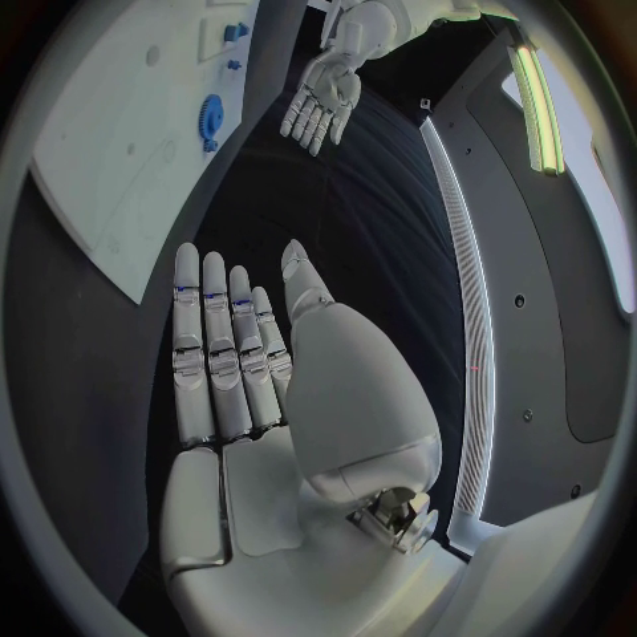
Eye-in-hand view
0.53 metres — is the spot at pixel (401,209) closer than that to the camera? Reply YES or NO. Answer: NO
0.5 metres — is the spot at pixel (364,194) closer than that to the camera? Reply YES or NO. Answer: NO
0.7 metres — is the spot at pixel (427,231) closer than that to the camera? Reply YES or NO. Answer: NO
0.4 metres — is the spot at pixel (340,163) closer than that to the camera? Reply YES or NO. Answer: NO
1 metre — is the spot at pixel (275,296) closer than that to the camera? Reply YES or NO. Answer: YES
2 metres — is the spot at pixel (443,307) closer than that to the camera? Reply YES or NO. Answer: YES
